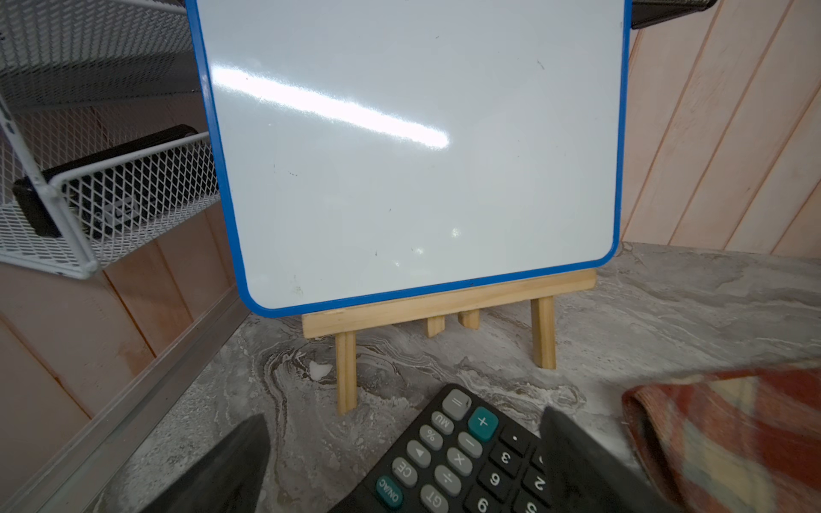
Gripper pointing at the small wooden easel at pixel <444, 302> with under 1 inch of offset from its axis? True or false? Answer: false
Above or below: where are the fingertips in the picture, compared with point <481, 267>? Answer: below
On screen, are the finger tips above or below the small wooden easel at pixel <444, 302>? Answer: below
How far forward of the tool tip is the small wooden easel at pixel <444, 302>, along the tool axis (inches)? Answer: about 4.1 inches
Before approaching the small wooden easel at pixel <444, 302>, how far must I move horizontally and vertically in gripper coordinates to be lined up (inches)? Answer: 1.1 inches to the right, 1.0 inches down
